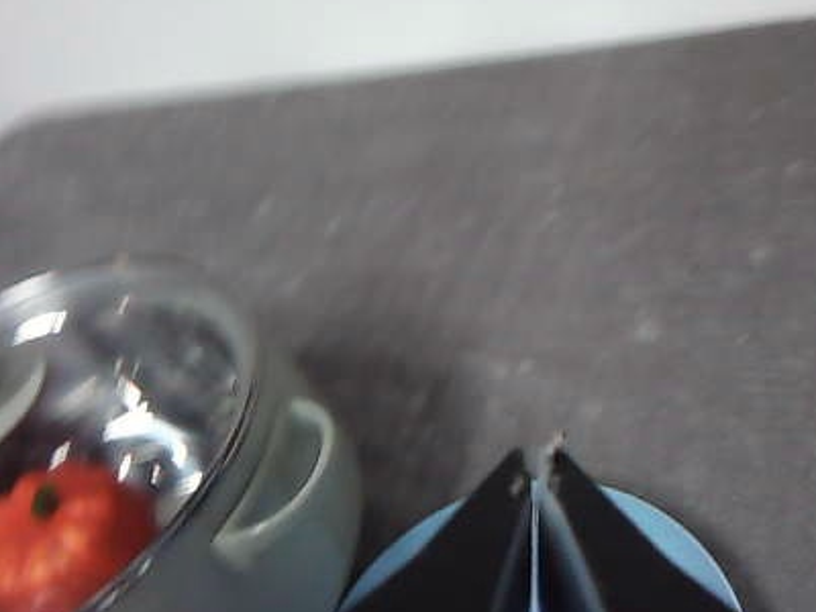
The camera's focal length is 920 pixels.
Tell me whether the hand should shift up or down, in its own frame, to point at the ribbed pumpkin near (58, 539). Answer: Down.
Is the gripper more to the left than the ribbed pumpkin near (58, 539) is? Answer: No.
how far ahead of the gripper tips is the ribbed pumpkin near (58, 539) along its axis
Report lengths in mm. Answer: 224 millimeters.
